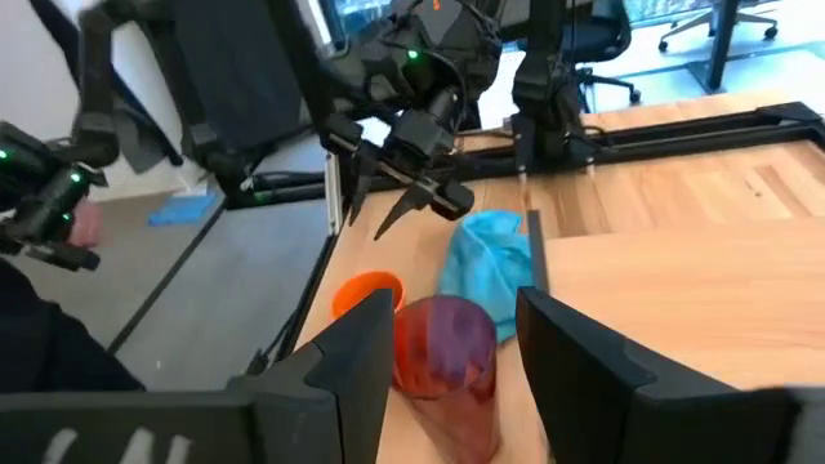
- the red cup at <459, 407> side-to-side offset relative to the gripper: 17 mm right.
- side shift to align with the small orange cup at <356, 289>: 80 mm left.
- forward reach from fingertips to the small orange cup at <356, 289>: 313 mm.
